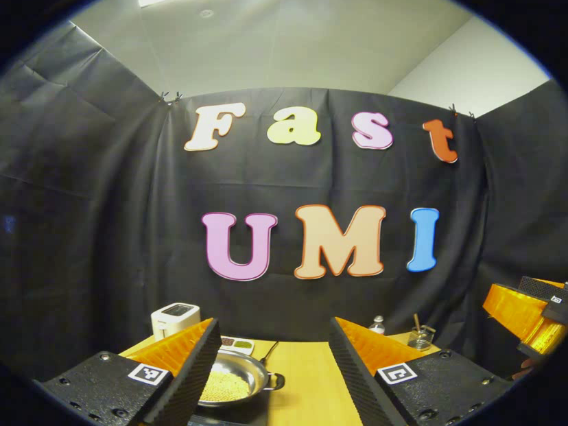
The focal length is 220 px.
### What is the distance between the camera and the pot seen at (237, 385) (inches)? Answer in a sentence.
The pot seen at (237, 385) lies at roughly 15.5 inches from the camera.

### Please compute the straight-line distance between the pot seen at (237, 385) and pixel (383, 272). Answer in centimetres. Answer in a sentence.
As the crow flies, the pot seen at (237, 385) to pixel (383, 272) is 67.5 centimetres.

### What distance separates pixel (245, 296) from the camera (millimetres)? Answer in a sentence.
Measured from the camera, pixel (245, 296) is 806 millimetres away.

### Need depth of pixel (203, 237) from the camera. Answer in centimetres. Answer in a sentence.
In camera coordinates, pixel (203, 237) has a depth of 86.3 centimetres.

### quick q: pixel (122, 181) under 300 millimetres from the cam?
no

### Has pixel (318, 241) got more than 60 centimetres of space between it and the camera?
yes

